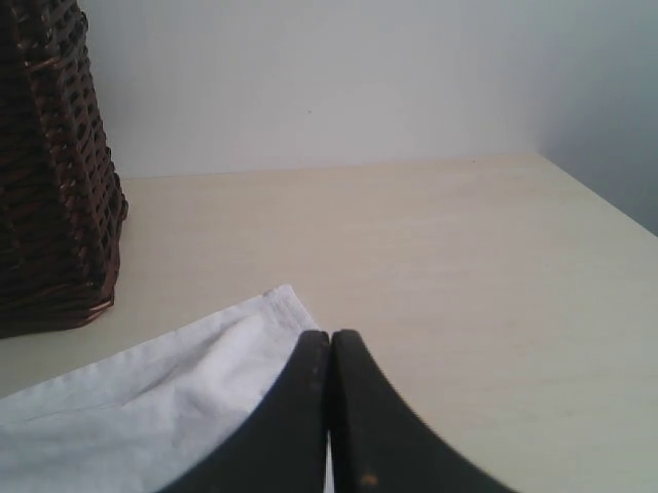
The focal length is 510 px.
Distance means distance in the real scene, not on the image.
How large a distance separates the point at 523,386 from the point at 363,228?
23.5 centimetres

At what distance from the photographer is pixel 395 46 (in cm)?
58.7

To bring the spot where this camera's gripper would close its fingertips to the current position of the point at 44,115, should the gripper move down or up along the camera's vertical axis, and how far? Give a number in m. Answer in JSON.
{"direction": "up", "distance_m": 0.106}

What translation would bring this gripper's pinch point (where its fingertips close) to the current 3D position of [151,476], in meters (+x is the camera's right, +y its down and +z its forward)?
(-0.100, 0.110, 0.171)

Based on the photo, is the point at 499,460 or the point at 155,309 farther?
the point at 155,309

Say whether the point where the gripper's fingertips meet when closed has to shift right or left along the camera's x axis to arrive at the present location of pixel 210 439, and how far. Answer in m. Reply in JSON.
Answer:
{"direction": "left", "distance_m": 0.071}

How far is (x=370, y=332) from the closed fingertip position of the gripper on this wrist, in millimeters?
287

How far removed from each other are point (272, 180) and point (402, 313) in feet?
0.937

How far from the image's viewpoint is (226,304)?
426 mm

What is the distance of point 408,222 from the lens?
0.550 metres

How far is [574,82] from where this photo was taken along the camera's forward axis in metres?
0.651

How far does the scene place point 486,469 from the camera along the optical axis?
0.986 feet

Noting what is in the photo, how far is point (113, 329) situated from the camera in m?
0.398

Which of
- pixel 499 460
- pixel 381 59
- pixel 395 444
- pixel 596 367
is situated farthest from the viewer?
pixel 381 59

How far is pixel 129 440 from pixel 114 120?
15.56 inches

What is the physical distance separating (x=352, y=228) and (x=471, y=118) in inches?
9.71

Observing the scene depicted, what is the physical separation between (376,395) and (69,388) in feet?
1.069

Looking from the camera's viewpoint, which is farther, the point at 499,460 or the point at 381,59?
the point at 381,59

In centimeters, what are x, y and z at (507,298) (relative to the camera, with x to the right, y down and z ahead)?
(15.5, 6.1, 44.0)

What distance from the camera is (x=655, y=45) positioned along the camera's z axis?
638 millimetres

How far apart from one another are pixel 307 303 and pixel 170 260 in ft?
0.481

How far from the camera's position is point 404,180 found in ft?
2.104

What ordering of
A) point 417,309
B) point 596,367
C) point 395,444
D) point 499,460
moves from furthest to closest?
1. point 417,309
2. point 596,367
3. point 499,460
4. point 395,444

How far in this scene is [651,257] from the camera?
1.632 ft

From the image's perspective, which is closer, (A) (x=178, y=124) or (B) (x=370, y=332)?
(B) (x=370, y=332)

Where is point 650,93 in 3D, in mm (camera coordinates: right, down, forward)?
(428, -177, 678)

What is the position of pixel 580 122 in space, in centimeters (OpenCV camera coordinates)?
(34.0, -14.1, 68.9)
